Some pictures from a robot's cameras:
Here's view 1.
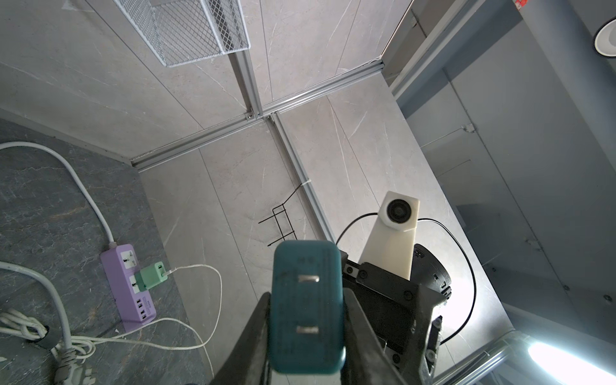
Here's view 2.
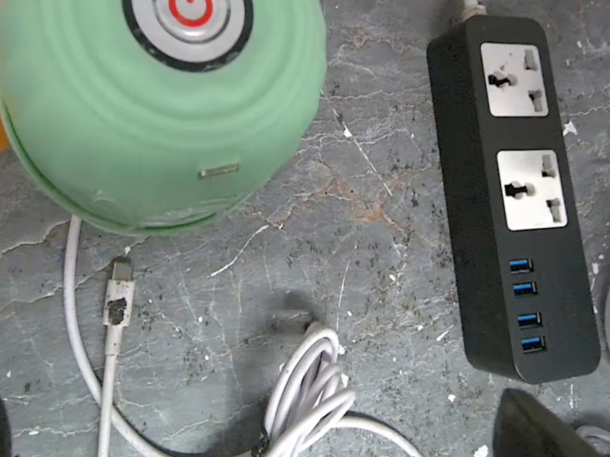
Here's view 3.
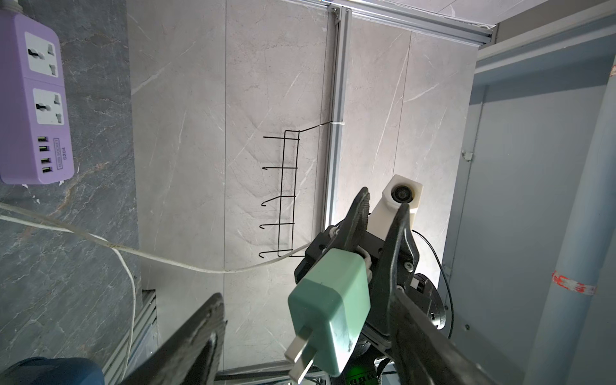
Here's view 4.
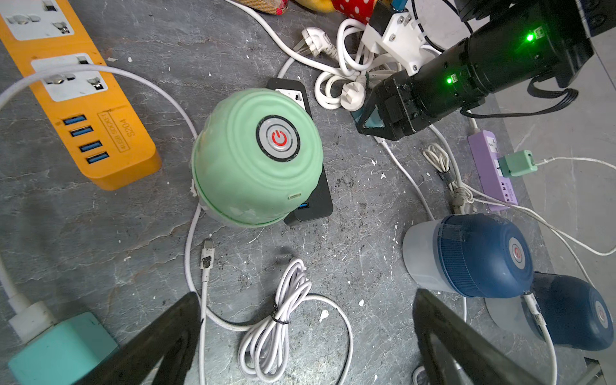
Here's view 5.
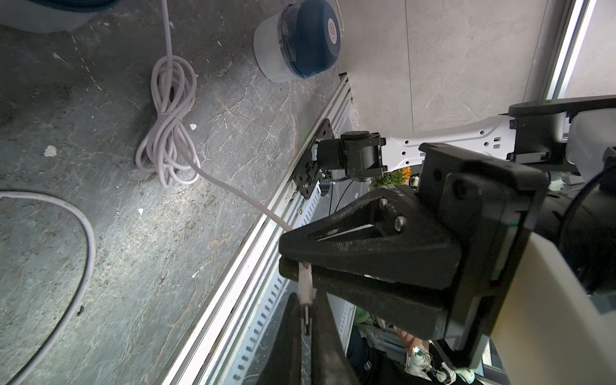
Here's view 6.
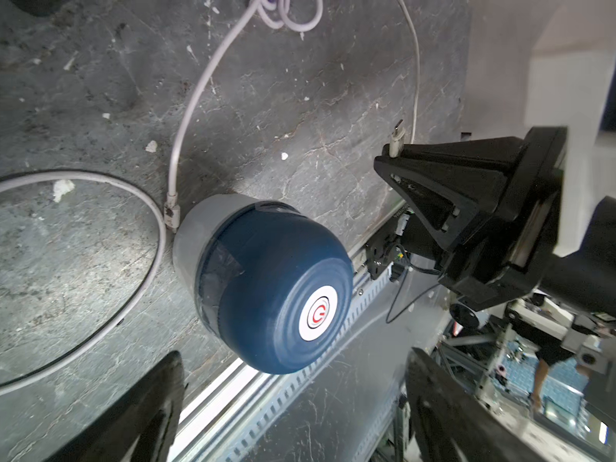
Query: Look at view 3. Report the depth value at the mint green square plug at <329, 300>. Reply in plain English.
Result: The camera sees the mint green square plug at <329, 300> at a depth of 10.1 cm.
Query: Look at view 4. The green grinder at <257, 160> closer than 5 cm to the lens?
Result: No
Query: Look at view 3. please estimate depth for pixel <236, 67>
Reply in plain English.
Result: The range from the camera to pixel <236, 67> is 53.7 cm.
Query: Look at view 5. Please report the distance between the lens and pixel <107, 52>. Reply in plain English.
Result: Pixel <107, 52> appears at a camera distance of 17.8 cm.
